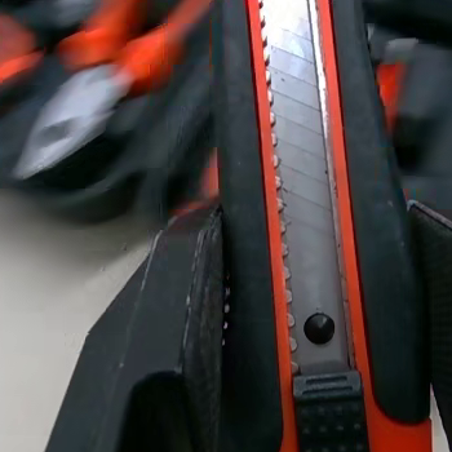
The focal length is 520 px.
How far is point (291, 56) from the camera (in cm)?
9.6
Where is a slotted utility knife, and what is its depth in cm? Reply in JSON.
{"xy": [324, 437], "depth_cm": 7.4}
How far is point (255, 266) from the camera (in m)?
0.082
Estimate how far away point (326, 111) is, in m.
0.092
